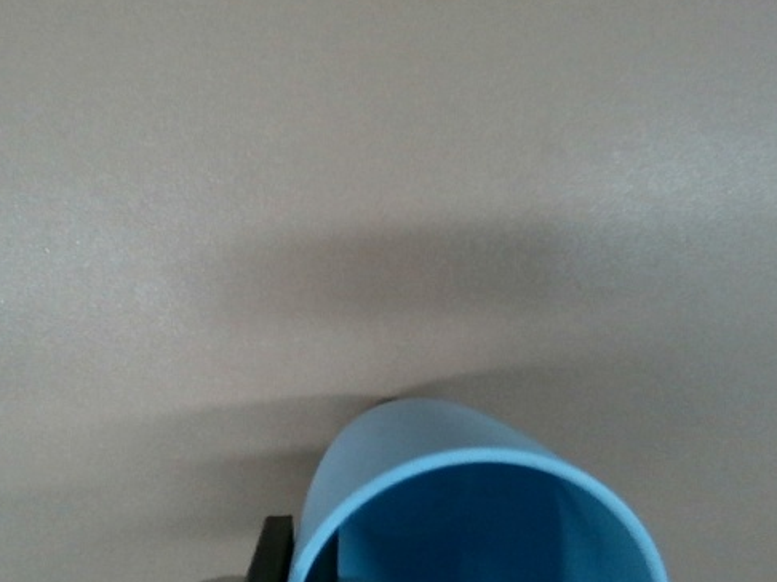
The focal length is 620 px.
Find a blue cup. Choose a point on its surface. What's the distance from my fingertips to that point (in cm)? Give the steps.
Where the fingertips would meet: pixel (298, 578), depth ≈ 16.4 cm
Blue cup: pixel (445, 504), depth ≈ 21.8 cm
Ahead = object depth - fingertip depth = 21.8 - 16.4 = 5.4 cm
Right of the fingertips ≈ 4.8 cm
Down from the fingertips ≈ -0.6 cm
Distance = √(ahead² + right² + down²) = √(5.4² + 4.8² + (-0.6)²) = 7.2 cm
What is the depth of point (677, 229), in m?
0.217
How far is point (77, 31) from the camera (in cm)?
19.5
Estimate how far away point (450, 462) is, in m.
0.121
